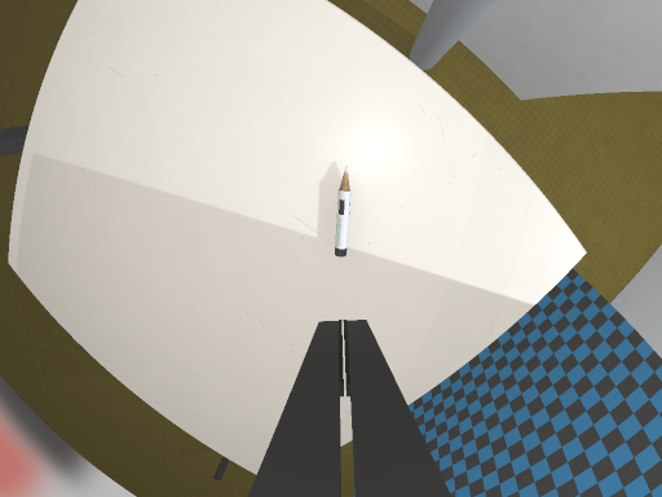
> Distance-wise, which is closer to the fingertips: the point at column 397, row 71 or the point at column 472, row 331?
the point at column 397, row 71
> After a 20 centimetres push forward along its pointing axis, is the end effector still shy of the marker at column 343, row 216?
yes
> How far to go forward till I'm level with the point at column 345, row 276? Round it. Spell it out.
twenty-six centimetres
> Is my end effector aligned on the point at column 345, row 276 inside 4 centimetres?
no
